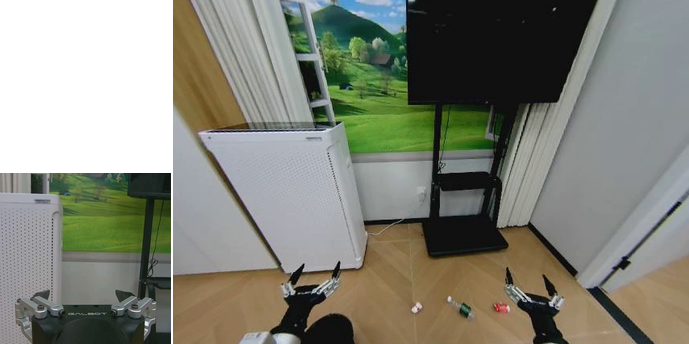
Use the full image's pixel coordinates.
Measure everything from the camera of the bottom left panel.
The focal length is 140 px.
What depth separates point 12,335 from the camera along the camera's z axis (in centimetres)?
65.5

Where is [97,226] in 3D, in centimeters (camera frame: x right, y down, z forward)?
(9.2, -25.7, 114.4)

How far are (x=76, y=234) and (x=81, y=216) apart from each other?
0.484 feet

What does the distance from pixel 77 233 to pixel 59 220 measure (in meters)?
0.479

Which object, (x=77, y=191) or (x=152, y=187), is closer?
(x=152, y=187)

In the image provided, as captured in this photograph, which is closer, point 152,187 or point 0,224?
point 0,224

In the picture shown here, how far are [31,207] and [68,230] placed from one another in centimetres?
54.7

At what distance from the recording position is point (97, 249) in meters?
1.168

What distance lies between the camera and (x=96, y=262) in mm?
1181

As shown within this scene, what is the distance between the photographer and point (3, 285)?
24.50 inches

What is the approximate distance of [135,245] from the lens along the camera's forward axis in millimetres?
1185

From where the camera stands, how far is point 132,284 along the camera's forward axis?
122.6 cm

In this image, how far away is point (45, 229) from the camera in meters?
0.610

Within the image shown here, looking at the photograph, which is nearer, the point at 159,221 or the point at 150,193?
the point at 150,193

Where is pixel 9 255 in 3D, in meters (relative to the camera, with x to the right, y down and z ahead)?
(-0.342, -0.014, 0.608)

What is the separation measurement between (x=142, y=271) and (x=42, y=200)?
2.790 ft

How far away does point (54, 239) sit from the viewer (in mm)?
630
